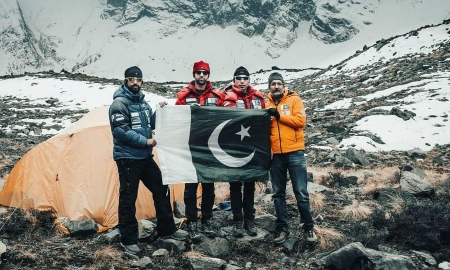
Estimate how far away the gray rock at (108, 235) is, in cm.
485.9
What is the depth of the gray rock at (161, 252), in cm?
457.0
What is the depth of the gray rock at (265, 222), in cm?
546.9
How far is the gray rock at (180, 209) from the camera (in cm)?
608.2
